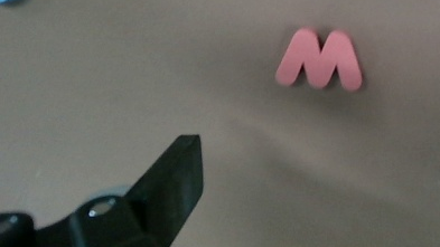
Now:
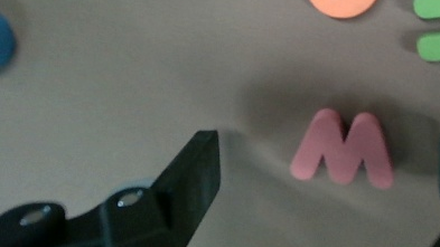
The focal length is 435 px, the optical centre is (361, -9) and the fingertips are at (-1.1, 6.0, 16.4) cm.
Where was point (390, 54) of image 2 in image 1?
out of view
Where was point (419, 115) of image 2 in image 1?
[382, 29]
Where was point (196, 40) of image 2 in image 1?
out of view
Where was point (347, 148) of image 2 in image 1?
[323, 59]
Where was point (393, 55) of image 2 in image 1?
out of view
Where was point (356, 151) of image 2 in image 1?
[331, 61]
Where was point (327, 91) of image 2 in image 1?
[305, 11]
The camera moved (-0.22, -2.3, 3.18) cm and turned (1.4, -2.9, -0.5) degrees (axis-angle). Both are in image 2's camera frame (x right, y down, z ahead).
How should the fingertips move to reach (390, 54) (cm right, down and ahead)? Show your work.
Same point in image 1: out of view, so can't triangulate
Estimated depth ~ 15.4 cm
Right of the camera = (x - centre x) * depth / focal length = (390 - 361) * 15.4 / 435 = 1.0 cm
Down from the camera = (y - centre y) * depth / focal length = (54 - (-9)) * 15.4 / 435 = 2.2 cm
From the fingertips = (right, down, depth) - fingertips = (1.0, 2.2, 15.4) - (-1.1, 6.0, 16.4) = (2.1, -3.8, -1.0) cm
Between the fingers? no
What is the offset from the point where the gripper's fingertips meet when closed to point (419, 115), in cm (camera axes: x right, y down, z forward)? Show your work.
Same point in image 1: (382, 29)
Lens distortion: small
Corrected for the turn = (382, 29) rotated by (-1.4, 2.9, 0.5) degrees = (404, 40)
Parallax in y = 40 - 115 = -75 px
Pixels from centre = 40 - (-9) = 49 px
Depth = (focal length * move down - pixels from centre * move ahead) / parallax = (435 * (-2.3) - 49 * 3.18) / (-75) = (-1000.5 - 155.82) / (-75) = -1156.32 / (-75) = 15.4 cm
Right of the camera = (x - centre x) * depth / focal length = (419 - 361) * 15.4 / 435 = 2.1 cm
Down from the camera = (y - centre y) * depth / focal length = (115 - (-9)) * 15.4 / 435 = 4.4 cm
From the fingertips = (right, down, depth) - fingertips = (2.1, 4.4, 15.4) - (-1.1, 6.0, 16.4) = (3.2, -1.6, -1.0) cm
Between the fingers? maybe
